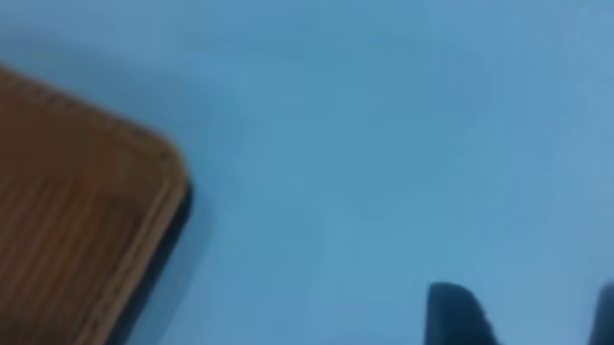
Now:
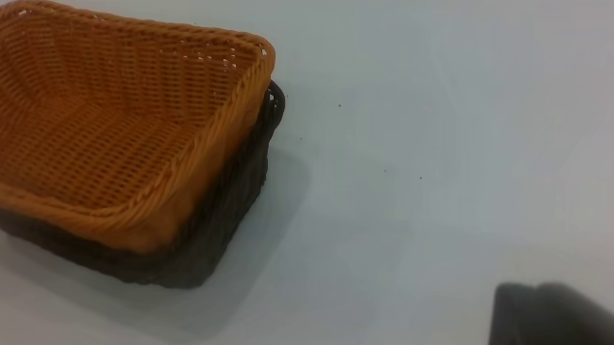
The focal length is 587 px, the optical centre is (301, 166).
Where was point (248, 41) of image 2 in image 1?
[150, 144]
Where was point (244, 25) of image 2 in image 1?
[137, 9]
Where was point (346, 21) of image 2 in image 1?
[256, 17]
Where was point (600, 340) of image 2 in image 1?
on the gripper
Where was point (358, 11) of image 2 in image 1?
[269, 2]
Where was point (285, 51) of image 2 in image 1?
[187, 57]
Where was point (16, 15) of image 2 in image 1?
out of view
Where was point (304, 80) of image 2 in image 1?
[208, 101]
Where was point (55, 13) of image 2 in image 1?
out of view
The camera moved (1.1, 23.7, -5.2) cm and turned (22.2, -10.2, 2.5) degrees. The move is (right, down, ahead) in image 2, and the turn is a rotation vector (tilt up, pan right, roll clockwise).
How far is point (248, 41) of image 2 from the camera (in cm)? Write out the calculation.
Match in image 1: (150, 144)
Lens distortion: small
Without the rotation = (150, 144) rotated by (-22.2, 10.2, -2.5) degrees = (257, 383)
Parallax in y = 383 - 41 = 342 px
Pixels from centre = 383 - 166 = 217 px
Depth = (focal length · move down - pixels from centre · move ahead) / parallax = (587 · 23.7 - 217 · (-5.2)) / 342 = (13911.9 - (-1128.4)) / 342 = 15040.3 / 342 = 44.0 cm
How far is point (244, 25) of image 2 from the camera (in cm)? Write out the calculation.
Match in image 1: (137, 9)
Lens distortion: small
Without the rotation = (137, 9) rotated by (-22.2, 10.2, -2.5) degrees = (248, 247)
Parallax in y = 247 - 25 = 222 px
Pixels from centre = 247 - 166 = 81 px
Depth = (focal length · move down - pixels from centre · move ahead) / parallax = (587 · 23.7 - 81 · (-5.2)) / 222 = (13911.9 - (-421.2)) / 222 = 14333.1 / 222 = 64.6 cm
